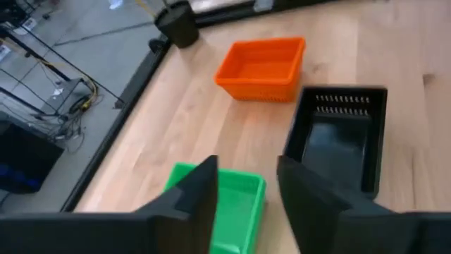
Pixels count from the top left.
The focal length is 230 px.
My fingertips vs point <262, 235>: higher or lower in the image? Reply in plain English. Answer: The fingertips are higher in the image.
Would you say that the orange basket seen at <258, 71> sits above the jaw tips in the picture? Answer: Yes.
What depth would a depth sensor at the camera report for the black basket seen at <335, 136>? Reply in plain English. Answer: Measured from the camera, the black basket seen at <335, 136> is 14.2 inches away.
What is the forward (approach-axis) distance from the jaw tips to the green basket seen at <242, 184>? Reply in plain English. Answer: The approach depth from the fingertips to the green basket seen at <242, 184> is about 7.7 inches.
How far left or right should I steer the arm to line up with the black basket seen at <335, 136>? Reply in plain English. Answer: Lining my fingers up with the black basket seen at <335, 136> takes a sideways move of 6.3 inches to the right.
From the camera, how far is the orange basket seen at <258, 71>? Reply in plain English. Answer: The camera is separated from the orange basket seen at <258, 71> by 19.8 inches.
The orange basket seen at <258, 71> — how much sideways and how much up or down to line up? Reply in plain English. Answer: Relative to where the gripper currently aims, the orange basket seen at <258, 71> lies 2.3 inches to the right and 0.1 inches up.
